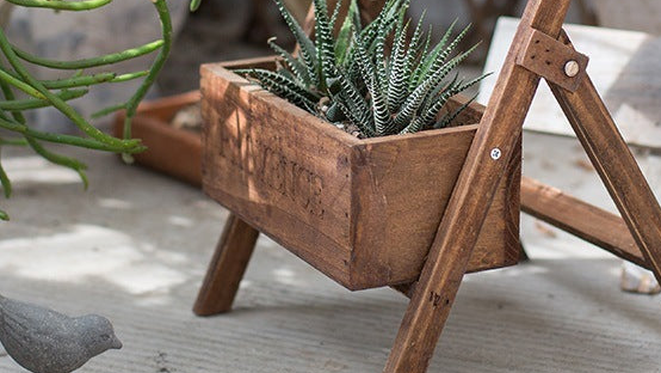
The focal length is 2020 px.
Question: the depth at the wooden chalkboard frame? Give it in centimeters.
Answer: 103 centimeters

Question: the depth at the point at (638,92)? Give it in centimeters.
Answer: 124 centimeters

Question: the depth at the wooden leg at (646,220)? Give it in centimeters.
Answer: 108 centimeters

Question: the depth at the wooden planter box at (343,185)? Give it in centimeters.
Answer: 101 centimeters

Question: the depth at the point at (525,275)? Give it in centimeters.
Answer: 127 centimeters

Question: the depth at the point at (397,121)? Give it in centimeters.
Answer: 106 centimeters

